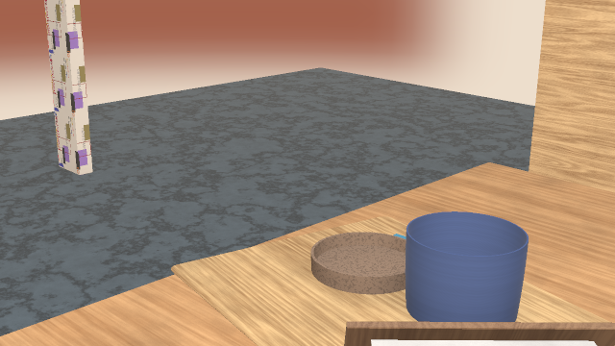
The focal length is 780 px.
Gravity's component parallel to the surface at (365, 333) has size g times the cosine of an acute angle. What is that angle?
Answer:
34 deg
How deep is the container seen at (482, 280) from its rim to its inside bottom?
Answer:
6.3 centimetres
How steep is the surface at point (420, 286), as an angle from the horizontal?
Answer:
87 deg
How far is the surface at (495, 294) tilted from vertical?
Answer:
2 deg
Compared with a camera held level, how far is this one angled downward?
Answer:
17 deg
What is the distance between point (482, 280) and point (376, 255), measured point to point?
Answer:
16.4 centimetres
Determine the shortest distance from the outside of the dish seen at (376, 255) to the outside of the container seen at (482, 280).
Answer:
0.6 centimetres
